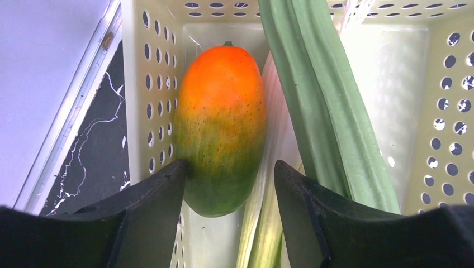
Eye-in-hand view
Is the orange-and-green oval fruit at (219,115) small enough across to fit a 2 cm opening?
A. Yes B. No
B.
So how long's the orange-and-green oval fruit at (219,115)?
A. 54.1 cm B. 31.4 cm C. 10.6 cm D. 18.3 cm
C.
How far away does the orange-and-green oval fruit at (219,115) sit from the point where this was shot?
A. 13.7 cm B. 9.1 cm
A.
